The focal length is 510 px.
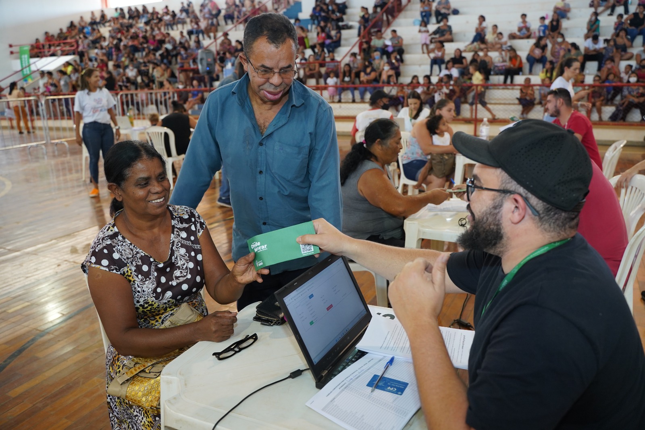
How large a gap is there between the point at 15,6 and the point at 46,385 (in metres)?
23.9

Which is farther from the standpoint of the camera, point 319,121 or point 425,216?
point 425,216

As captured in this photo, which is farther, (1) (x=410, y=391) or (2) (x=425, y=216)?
(2) (x=425, y=216)

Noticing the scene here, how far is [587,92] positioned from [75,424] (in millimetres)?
8517

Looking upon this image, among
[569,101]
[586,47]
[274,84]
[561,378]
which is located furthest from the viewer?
[586,47]

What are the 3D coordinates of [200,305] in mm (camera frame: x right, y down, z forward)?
(-519, 385, 2158)

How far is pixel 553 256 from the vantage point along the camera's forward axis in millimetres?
1135

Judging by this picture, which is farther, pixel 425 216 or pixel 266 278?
pixel 425 216

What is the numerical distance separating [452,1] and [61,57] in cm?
1587

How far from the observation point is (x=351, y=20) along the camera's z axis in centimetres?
1625

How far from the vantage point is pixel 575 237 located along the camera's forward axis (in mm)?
1204

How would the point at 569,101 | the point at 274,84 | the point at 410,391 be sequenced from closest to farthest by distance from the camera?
the point at 410,391 → the point at 274,84 → the point at 569,101

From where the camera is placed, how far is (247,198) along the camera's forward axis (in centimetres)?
217

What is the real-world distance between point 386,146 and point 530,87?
8095mm

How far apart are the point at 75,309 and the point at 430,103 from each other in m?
8.90

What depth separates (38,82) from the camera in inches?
792

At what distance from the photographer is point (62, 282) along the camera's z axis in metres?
4.17

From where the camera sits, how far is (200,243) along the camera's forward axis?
2082 mm

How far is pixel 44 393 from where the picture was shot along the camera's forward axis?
2701 millimetres

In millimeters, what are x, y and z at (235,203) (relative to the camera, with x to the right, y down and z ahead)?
(-386, -49, 2238)

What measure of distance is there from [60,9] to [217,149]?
82.7 ft

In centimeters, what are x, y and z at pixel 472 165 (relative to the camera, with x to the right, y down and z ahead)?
(208, -69, 703)

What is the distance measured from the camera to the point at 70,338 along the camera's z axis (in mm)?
3289
